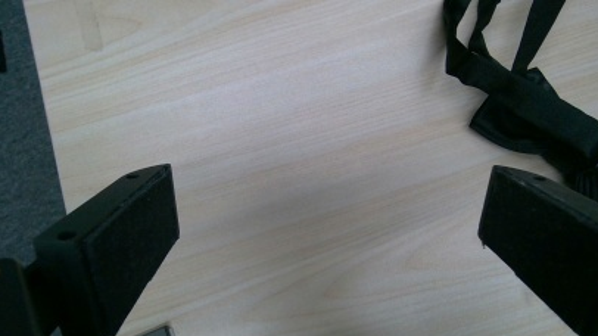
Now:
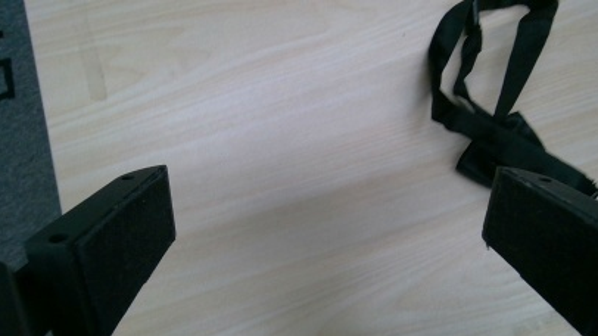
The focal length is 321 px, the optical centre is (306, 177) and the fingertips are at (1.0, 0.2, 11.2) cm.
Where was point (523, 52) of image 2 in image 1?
[543, 7]
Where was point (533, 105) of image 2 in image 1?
[551, 62]
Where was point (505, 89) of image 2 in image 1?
[523, 45]
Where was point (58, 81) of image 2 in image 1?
[49, 30]
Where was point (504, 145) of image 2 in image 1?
[521, 99]
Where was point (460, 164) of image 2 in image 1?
[473, 121]
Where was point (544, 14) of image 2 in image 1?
out of view
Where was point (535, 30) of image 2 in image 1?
out of view
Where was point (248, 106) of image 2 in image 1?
[252, 59]
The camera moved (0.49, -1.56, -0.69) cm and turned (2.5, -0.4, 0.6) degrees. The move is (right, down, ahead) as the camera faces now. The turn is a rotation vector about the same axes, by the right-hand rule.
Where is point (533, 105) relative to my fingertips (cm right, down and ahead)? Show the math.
Match in image 1: (551, 62)
Lens distortion: small
Without the rotation = (551, 62) rotated by (-2.5, 0.4, -0.6) degrees = (550, 74)
Parallax in y = 74 - 105 = -31 px
Pixels from centre = 74 - 177 = -103 px
Depth = (focal length * move down - pixels from centre * move ahead) / parallax = (321 * (-1.56) - (-103) * (-0.69)) / (-31) = (-500.76 - 71.07) / (-31) = -571.83 / (-31) = 18.4 cm
Right of the camera ≈ 13.2 cm
Down from the camera ≈ -4.2 cm
Offset = (right, down, depth) - fingertips = (13.2, -4.2, 18.4) - (1.0, 0.2, 11.2) = (12.2, -4.4, 7.2) cm
Would closing now pinch that exact spot? no
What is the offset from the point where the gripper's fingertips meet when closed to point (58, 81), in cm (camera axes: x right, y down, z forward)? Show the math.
Match in image 1: (49, 30)
Lens distortion: small
Without the rotation = (49, 30) rotated by (-2.5, 0.4, -0.6) degrees = (56, 50)
Parallax in y = 50 - 81 = -31 px
Pixels from centre = 50 - 177 = -127 px
Depth = (focal length * move down - pixels from centre * move ahead) / parallax = (321 * (-1.56) - (-127) * (-0.69)) / (-31) = (-500.76 - 87.63) / (-31) = -588.39 / (-31) = 19.0 cm
Right of the camera ≈ -14.9 cm
Down from the camera ≈ -5.7 cm
Offset = (right, down, depth) - fingertips = (-14.9, -5.7, 19.0) - (1.0, 0.2, 11.2) = (-15.9, -5.9, 7.8) cm
Would closing now pinch that exact spot? no
